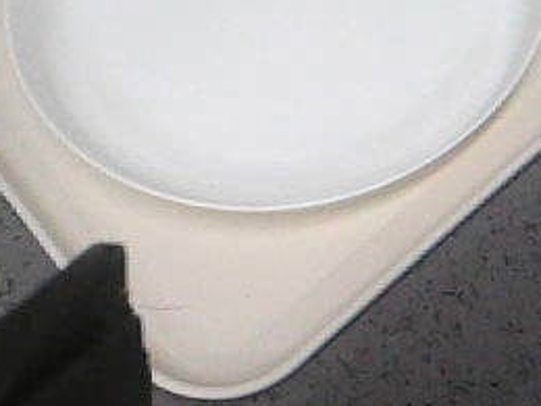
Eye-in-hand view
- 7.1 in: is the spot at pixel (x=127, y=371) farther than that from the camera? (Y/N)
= N
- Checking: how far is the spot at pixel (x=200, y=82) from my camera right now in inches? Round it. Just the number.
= 13
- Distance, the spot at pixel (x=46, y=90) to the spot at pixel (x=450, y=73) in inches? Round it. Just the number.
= 5
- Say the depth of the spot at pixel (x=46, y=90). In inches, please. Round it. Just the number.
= 13
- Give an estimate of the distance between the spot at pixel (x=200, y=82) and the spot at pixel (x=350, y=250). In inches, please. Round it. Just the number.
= 3
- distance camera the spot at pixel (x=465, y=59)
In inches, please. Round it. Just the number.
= 13
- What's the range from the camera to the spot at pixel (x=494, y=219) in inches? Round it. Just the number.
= 12
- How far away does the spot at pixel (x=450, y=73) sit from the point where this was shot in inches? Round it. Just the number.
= 13
